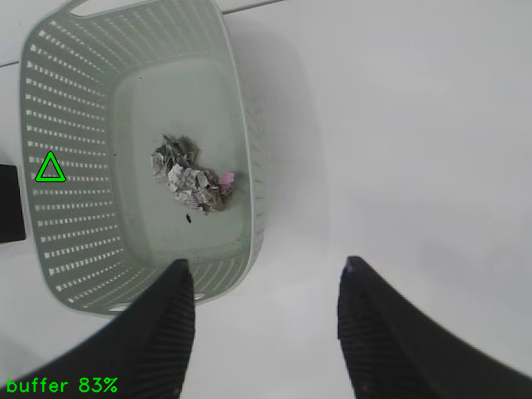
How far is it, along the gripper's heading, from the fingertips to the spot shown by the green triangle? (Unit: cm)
Approximately 19 cm.
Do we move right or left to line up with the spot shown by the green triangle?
Left.
